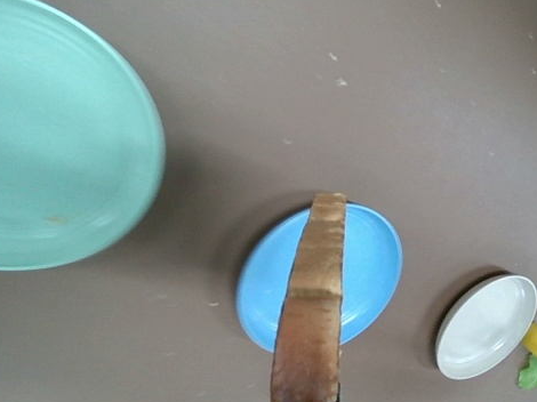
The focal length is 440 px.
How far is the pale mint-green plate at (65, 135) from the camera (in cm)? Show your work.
Actual span ≈ 19.3 cm
Edges: (65, 14), (65, 263)
Span in the image = 263 - 14 = 249 px
Depth = focal length · actual span / span in the image = 440 · 19.3 / 249 = 34.1 cm
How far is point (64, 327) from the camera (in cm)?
41.2
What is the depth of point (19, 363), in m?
0.41
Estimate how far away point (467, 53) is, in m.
0.47
